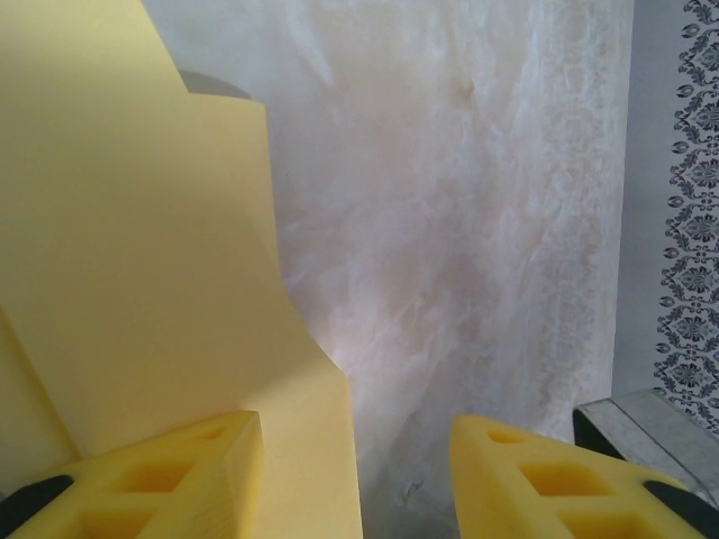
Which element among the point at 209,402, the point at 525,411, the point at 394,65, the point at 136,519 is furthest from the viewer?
the point at 525,411

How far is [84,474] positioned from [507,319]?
0.667 feet

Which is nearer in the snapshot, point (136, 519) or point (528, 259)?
point (136, 519)

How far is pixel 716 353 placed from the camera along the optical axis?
0.495 m

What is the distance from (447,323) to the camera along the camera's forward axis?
177 mm

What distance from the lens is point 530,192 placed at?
241mm

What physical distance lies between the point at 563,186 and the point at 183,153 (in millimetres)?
275

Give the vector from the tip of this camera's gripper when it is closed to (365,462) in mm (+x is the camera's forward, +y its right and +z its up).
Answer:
(47, 4, -26)

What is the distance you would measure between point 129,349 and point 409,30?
124mm

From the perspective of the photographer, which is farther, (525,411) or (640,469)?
(525,411)

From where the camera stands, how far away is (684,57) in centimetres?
45.6

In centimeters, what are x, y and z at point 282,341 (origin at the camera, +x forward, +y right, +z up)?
(9.7, -1.5, -1.5)

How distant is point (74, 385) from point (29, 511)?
17 millimetres

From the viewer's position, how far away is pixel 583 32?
299mm

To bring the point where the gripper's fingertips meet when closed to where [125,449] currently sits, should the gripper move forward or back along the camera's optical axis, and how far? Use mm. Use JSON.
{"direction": "back", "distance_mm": 20}

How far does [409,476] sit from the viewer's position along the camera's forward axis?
163 mm

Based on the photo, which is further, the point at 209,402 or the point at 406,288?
the point at 406,288

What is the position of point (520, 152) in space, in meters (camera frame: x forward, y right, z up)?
(0.224, 0.086, 0.062)

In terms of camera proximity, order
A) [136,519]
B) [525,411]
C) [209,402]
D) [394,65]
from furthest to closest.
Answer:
[525,411]
[394,65]
[209,402]
[136,519]

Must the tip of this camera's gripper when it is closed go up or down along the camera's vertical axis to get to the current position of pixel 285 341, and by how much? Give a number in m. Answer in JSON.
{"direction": "up", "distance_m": 0.019}

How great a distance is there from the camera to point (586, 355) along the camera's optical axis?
15.66 inches

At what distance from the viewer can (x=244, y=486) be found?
0.083 m

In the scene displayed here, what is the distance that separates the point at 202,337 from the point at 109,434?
2.1 centimetres

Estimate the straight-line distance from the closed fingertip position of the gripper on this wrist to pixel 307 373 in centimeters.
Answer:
1.8

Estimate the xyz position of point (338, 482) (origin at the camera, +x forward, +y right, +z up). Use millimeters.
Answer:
(116, -4, -55)

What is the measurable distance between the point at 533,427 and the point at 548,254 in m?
0.112

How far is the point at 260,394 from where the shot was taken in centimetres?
9.3
